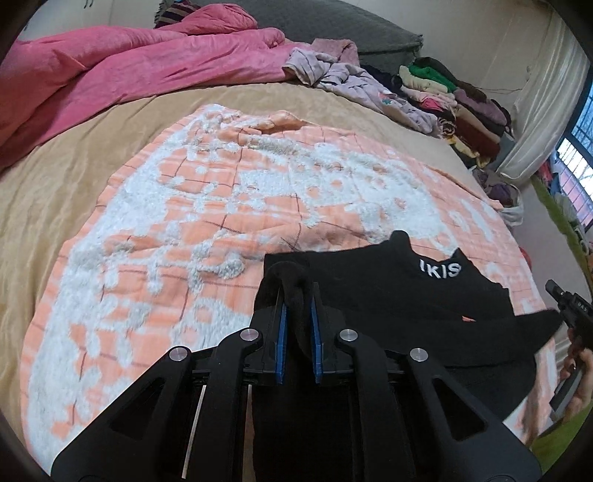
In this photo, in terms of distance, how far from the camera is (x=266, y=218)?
22.7 centimetres

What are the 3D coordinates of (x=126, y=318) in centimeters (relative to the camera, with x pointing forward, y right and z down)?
(13.4, -13.1, 6.3)

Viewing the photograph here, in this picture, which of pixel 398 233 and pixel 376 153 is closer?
pixel 398 233

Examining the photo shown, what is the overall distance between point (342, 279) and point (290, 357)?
89mm

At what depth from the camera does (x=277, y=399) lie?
4.42 inches

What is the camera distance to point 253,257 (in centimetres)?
19.5

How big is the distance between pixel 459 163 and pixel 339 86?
0.561 meters

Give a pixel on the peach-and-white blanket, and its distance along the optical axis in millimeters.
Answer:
(208, 208), 227 millimeters

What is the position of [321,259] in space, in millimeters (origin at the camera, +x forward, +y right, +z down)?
(207, 23, 21)

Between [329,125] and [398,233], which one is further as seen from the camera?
[329,125]

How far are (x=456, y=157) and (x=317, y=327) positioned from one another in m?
1.018

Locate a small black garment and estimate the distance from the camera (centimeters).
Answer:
(400, 297), 19.9 centimeters

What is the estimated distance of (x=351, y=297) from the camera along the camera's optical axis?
0.569 feet

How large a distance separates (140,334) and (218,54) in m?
0.716

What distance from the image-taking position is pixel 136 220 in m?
0.185

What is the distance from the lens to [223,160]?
0.279 m

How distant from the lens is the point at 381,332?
0.516 feet

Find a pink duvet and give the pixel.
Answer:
[122, 71]

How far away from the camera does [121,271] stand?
0.150 m

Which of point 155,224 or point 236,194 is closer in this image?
point 155,224
